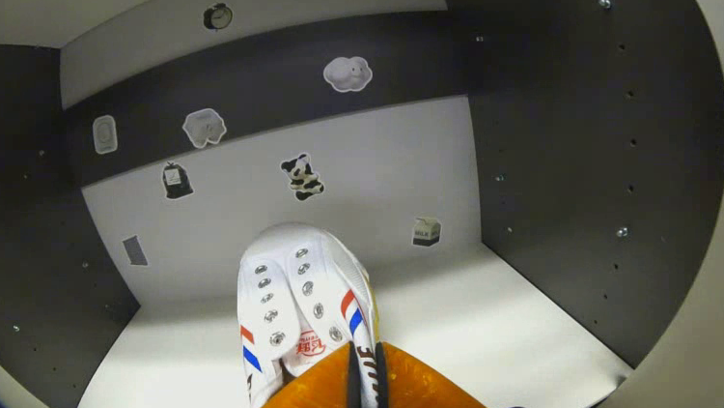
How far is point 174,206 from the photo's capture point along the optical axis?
30.5 cm

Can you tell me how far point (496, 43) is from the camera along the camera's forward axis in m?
0.225

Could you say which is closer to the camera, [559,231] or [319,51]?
[559,231]

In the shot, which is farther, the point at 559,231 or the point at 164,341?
the point at 164,341

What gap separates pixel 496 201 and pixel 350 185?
0.551ft

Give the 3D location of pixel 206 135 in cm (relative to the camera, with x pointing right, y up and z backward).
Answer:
(-16.5, 8.1, -28.7)

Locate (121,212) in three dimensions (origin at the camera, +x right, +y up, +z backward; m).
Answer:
(-0.297, -0.014, -0.292)

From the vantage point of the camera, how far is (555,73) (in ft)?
0.562

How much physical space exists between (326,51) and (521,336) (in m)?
0.364

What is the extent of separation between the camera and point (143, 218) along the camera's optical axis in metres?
0.301

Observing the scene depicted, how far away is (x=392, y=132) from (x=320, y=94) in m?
0.090

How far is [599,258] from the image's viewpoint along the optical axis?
175mm

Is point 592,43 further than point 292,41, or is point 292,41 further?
point 292,41

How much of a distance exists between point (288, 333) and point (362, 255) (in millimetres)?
235

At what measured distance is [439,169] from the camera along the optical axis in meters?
0.347

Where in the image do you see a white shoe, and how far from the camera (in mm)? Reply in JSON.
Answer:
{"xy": [297, 305], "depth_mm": 153}

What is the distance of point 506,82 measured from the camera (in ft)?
0.781

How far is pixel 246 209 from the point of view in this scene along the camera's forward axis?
1.059 feet
